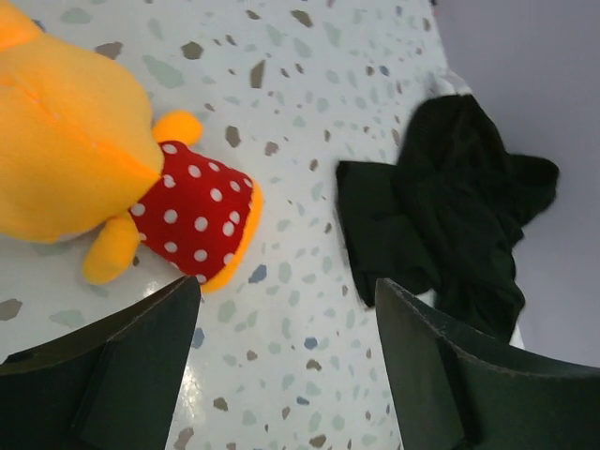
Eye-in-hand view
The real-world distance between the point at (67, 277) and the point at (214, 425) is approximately 6.3 in.
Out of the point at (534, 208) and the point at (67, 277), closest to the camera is the point at (67, 277).
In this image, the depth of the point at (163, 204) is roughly 8.4 in.
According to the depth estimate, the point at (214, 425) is 11.5 in from the camera.
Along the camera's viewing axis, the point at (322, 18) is 15.2 in out.
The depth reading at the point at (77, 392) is 2.7 in.
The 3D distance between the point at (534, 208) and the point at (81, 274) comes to 20.6 in.
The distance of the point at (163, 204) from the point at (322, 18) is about 11.4 in.
